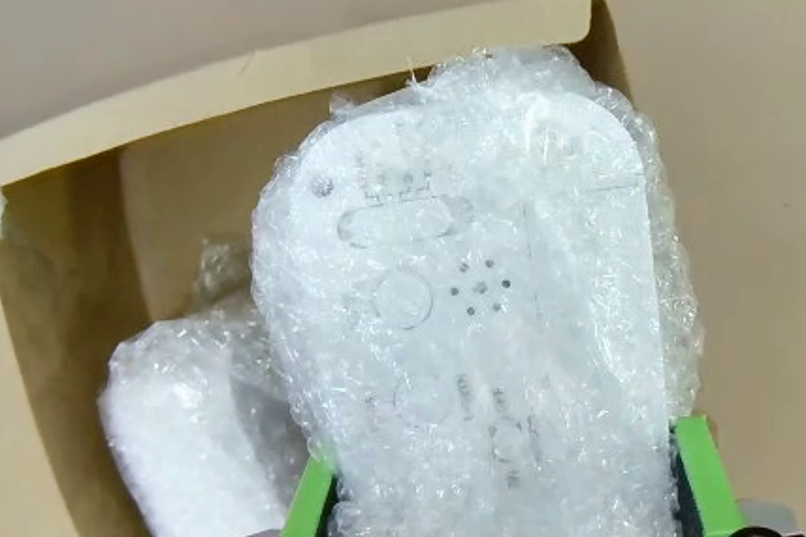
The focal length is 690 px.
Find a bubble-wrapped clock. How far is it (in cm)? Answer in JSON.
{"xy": [481, 372], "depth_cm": 12.2}
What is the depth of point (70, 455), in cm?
18.3
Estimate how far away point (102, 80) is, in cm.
23.9
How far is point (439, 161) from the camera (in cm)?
11.9
